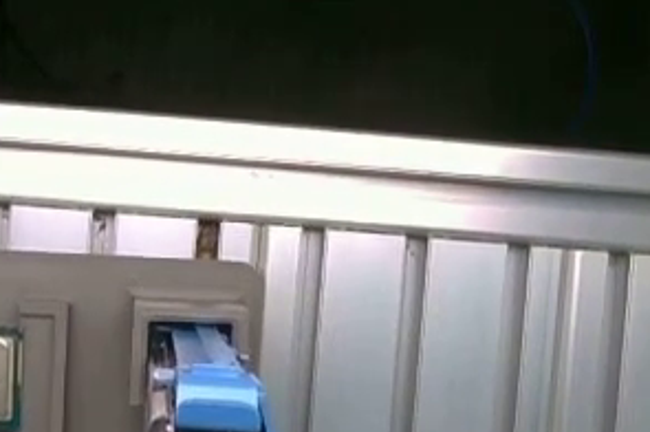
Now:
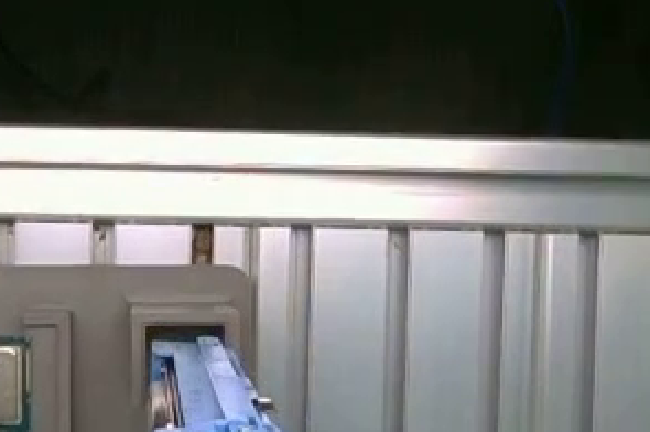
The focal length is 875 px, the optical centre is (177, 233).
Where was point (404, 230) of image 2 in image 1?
[423, 237]
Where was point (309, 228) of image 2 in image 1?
[322, 229]
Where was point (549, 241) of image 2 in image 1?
[577, 258]
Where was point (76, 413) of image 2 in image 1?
[63, 412]
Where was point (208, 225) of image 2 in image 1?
[215, 221]
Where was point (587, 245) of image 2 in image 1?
[616, 265]
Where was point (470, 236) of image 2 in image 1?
[493, 249]
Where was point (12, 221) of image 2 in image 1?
[7, 204]
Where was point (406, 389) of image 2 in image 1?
[416, 407]
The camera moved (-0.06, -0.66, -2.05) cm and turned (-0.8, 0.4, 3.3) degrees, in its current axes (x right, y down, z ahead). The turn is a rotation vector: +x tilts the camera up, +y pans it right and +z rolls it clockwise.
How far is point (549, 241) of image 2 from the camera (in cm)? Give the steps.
Match in image 1: (577, 258)
Lens distortion: small
Without the rotation = (577, 258) rotated by (0.8, -0.4, -3.3) degrees = (570, 223)
Disparity in x = 570 - 549 = 21 px
Pixels from centre = 570 - 177 = 393 px
Depth = (focal length * move right - pixels from centre * move ahead) / disparity = (875 * (-0.06) - 393 * (-2.05)) / 21 = (-52.5 - (-805.65)) / 21 = 753.15 / 21 = 35.9 cm
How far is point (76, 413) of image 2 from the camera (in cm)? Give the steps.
Match in image 1: (63, 412)
Lens distortion: small
Without the rotation = (63, 412) rotated by (0.8, -0.4, -3.3) degrees = (67, 406)
Disparity in x = 67 - 76 = -9 px, too small to triangulate
Depth ≈ 34.3 cm
